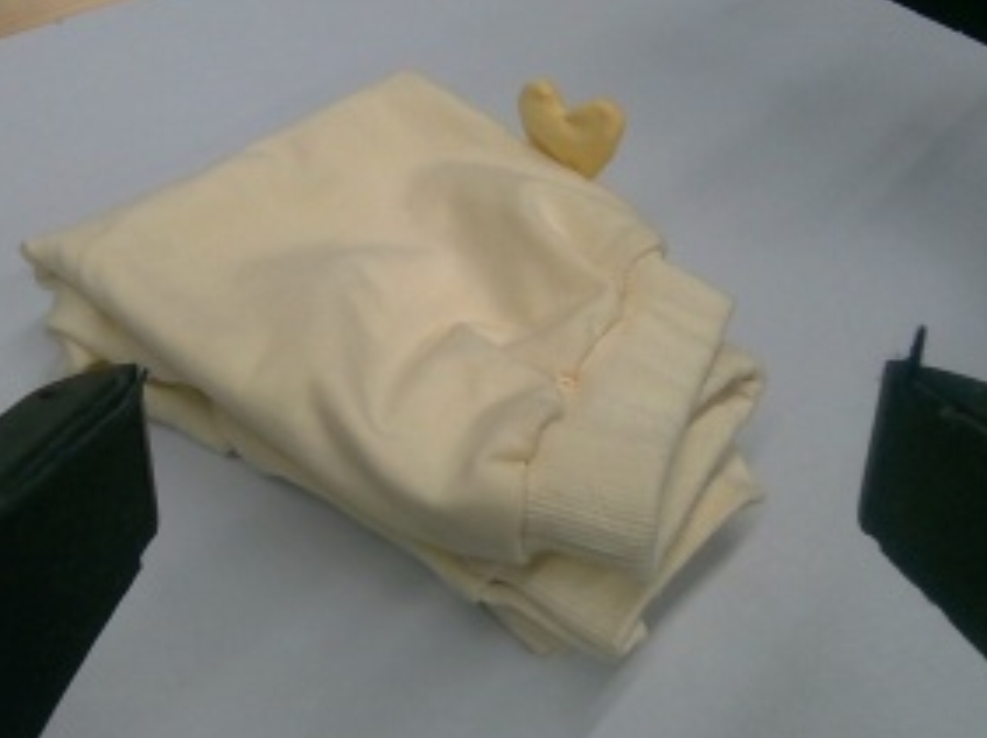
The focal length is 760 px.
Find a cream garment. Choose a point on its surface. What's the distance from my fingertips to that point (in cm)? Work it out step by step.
Where the fingertips would meet: pixel (492, 397), depth ≈ 11.4 cm
Cream garment: pixel (414, 323), depth ≈ 21.7 cm
Forward = object depth − fingertip depth = 21.7 − 11.4 = 10.3 cm
Right of the fingertips ≈ -1.3 cm
Down from the fingertips ≈ -1.4 cm
Distance = √(forward² + right² + down²) = √(10.3² + (-1.3)² + (-1.4)²) = 10.5 cm
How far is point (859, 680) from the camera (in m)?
0.20
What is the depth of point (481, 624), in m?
0.20
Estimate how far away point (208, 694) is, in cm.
18.4
